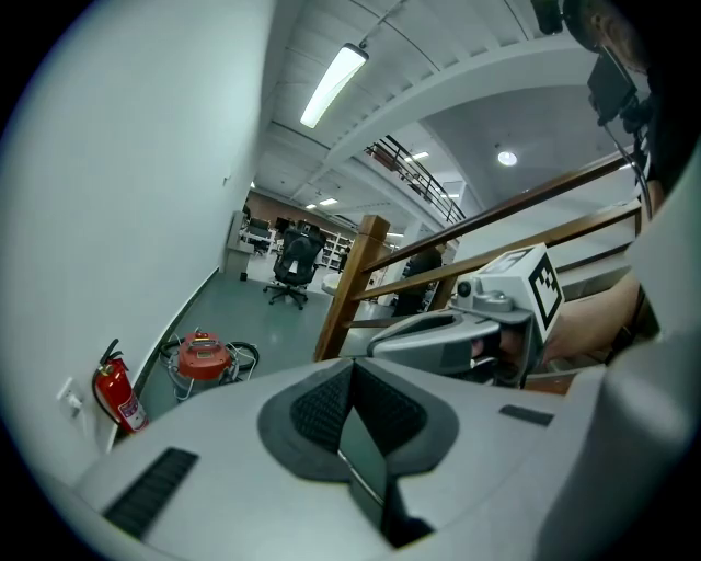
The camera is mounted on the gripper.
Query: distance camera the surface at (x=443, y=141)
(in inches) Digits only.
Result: 130.0
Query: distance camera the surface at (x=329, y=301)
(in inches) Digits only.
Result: 120.9
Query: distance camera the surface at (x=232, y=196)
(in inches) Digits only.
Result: 73.0
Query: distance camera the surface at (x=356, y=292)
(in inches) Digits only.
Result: 46.8
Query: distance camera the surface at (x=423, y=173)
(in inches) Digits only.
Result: 149.0
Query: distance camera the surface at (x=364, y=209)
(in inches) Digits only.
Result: 196.4
